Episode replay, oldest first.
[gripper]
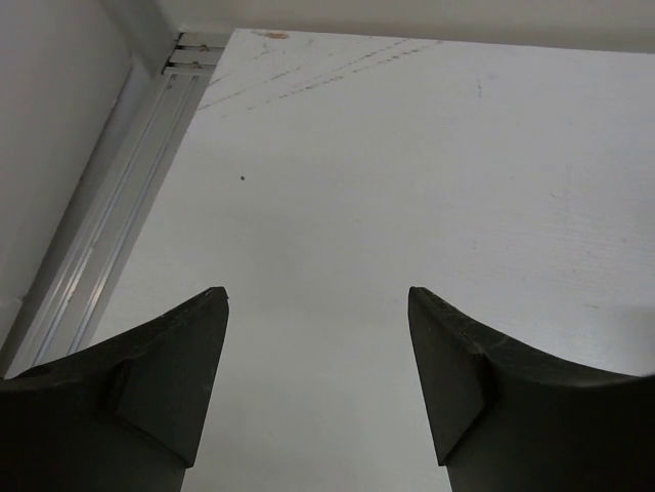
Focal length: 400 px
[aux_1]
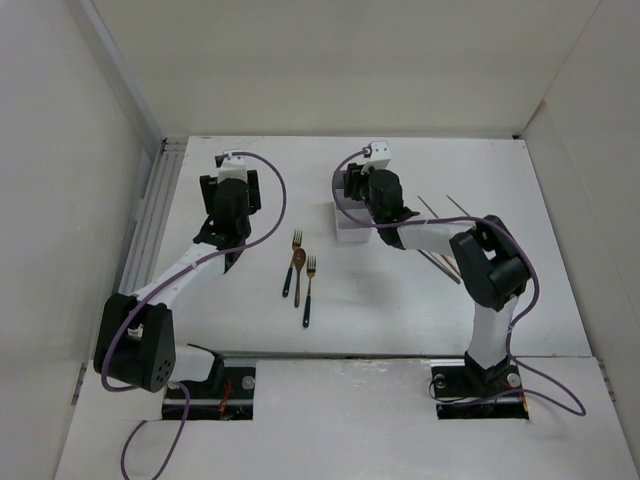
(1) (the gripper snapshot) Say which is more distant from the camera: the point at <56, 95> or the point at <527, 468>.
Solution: point at <56, 95>
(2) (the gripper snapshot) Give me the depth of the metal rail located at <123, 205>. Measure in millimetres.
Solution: 416
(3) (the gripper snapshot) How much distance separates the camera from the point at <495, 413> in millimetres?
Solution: 72
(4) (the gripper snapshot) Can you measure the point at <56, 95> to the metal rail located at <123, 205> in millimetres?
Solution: 158
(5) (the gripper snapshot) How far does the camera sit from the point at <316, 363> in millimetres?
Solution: 312
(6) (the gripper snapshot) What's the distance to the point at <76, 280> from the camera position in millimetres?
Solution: 393
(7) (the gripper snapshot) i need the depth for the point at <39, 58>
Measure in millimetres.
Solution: 420
